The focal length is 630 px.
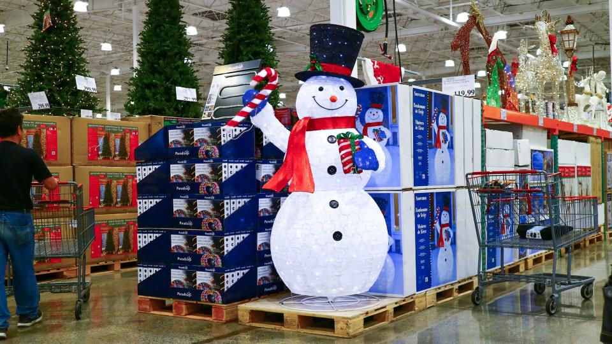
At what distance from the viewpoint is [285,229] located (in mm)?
4387

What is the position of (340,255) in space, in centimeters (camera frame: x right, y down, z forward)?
(23, 56, 426)

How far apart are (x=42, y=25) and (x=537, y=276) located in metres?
7.02

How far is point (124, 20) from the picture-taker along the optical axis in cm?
1953

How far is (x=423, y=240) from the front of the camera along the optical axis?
16.2ft

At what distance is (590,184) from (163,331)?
7.66m

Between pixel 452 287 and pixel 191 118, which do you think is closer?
pixel 452 287

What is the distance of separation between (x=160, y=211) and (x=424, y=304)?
2220 mm

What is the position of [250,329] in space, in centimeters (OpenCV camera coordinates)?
(-39, 111, 442)

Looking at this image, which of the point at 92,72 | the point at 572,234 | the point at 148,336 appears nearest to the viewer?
the point at 148,336

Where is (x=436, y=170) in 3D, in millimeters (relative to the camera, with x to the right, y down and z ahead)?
(1078, -13, 5199)

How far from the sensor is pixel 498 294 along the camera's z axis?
574 centimetres

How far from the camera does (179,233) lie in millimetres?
4816

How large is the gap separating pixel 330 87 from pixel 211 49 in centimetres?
1986

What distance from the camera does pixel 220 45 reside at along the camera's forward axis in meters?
24.3

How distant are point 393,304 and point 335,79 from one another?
65.8 inches

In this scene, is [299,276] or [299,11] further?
[299,11]

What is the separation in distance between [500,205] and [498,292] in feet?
2.83

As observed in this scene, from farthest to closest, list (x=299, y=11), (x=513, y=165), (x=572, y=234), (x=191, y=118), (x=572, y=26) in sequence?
(x=299, y=11), (x=572, y=26), (x=191, y=118), (x=513, y=165), (x=572, y=234)

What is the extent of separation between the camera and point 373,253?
4.35m

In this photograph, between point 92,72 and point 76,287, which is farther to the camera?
point 92,72

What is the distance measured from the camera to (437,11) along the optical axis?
64.5ft

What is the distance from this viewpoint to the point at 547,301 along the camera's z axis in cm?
477
